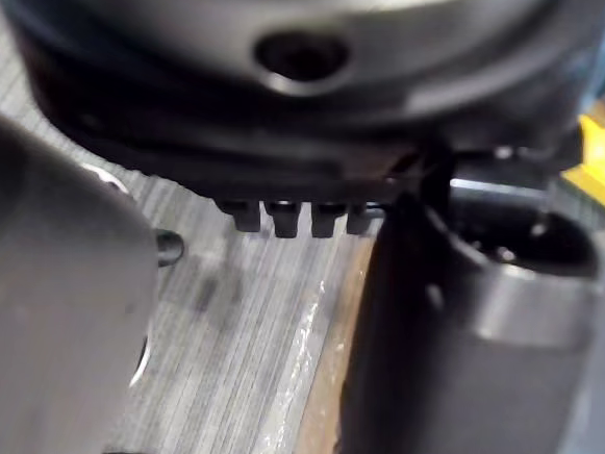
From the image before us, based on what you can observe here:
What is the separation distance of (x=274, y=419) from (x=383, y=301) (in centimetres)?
67.0

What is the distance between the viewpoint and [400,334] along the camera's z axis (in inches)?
2.17

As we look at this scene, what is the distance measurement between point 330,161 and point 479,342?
0.038m

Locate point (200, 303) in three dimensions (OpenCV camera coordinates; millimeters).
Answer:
(-193, 146, 581)

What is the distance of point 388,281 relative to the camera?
0.196 ft

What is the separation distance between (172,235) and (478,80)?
460 mm

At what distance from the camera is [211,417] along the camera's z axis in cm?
57.1

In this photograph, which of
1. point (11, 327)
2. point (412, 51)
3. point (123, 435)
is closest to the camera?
point (412, 51)

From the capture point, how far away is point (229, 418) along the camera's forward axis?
0.582m

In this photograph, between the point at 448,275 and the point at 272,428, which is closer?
the point at 448,275

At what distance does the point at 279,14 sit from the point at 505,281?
0.048m

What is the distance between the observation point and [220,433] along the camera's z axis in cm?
57.4

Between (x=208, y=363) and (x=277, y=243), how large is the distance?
26.7cm

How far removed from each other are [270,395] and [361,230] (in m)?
0.611

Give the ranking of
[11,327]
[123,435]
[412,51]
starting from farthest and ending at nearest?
[123,435] > [11,327] > [412,51]

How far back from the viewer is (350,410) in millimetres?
72

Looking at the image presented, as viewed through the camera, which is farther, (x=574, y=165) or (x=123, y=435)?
(x=123, y=435)

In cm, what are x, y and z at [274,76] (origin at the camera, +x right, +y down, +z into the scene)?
(-0.4, -2.2, 4.7)

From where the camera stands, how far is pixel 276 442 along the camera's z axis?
0.608 metres

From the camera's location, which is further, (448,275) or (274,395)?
(274,395)

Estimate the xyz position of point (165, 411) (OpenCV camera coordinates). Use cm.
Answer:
(-25.0, 33.7, 54.8)

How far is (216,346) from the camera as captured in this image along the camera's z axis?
1.917 ft

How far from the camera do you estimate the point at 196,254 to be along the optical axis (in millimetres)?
586
